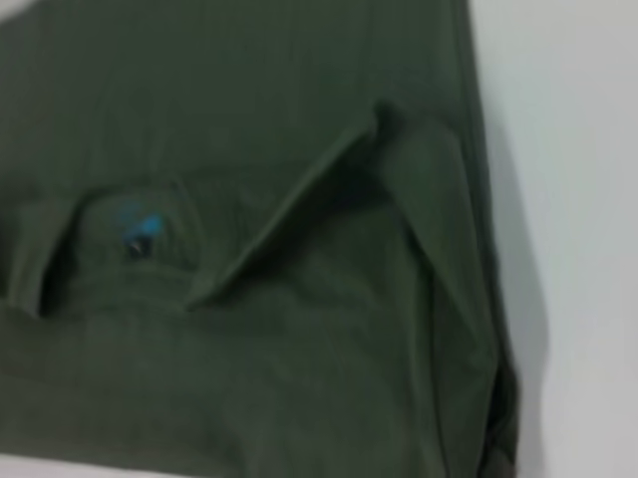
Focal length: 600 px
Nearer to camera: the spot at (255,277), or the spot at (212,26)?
The spot at (255,277)
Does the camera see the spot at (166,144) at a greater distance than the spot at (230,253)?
Yes
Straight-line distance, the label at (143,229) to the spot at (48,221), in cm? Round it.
10 centimetres
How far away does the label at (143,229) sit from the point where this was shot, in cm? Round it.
40 centimetres
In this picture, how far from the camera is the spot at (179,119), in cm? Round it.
42 centimetres
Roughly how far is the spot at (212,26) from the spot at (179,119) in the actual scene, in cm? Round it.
7 centimetres
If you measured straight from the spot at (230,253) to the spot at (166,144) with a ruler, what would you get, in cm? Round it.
11 centimetres
